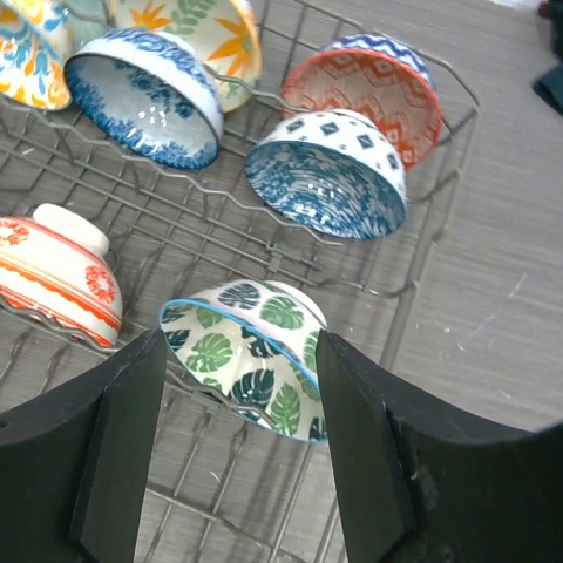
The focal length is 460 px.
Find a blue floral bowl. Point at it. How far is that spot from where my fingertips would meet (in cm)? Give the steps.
Where the fingertips would meet: pixel (239, 342), depth ≈ 14.9 cm
Blue floral bowl: pixel (141, 85), depth ≈ 35.8 cm
Forward = object depth - fingertip depth = 35.8 - 14.9 = 20.9 cm
Right of the fingertips ≈ -7.9 cm
Down from the fingertips ≈ -17.5 cm
Distance = √(forward² + right² + down²) = √(20.9² + (-7.9)² + (-17.5)²) = 28.4 cm
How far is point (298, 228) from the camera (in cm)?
37.3
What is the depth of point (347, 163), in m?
0.354
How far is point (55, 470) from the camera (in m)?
0.066
